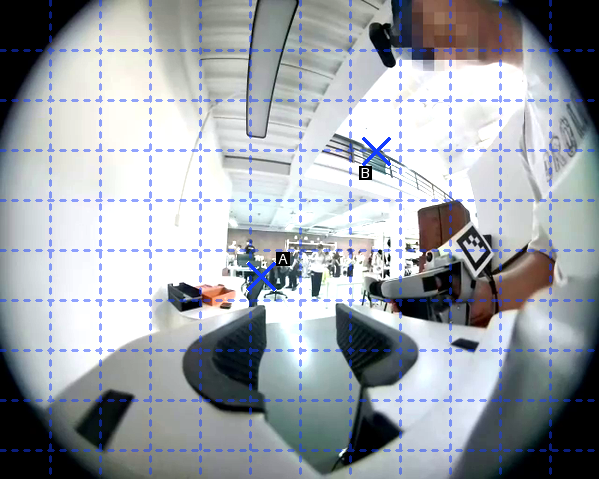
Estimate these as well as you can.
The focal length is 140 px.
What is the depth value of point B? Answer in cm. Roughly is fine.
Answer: Approx. 298 cm
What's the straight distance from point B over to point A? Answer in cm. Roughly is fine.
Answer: Approx. 388 cm
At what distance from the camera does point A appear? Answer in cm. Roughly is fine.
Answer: Approx. 227 cm
